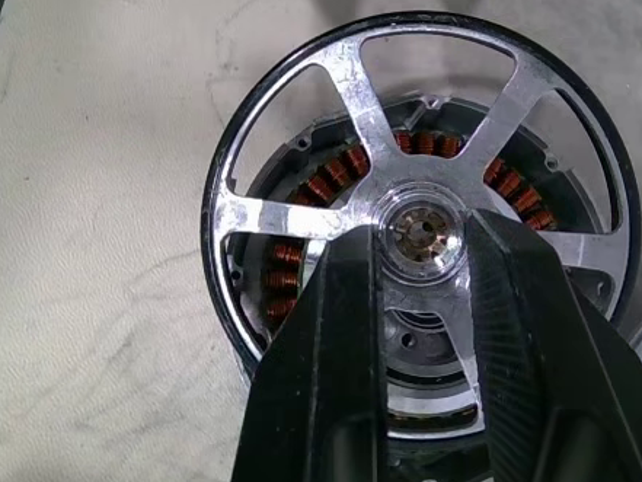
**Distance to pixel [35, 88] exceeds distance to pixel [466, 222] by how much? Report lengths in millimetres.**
64 mm

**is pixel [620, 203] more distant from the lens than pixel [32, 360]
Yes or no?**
No

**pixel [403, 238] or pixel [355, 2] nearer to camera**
Pixel [403, 238]

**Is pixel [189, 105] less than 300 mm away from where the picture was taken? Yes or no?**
Yes

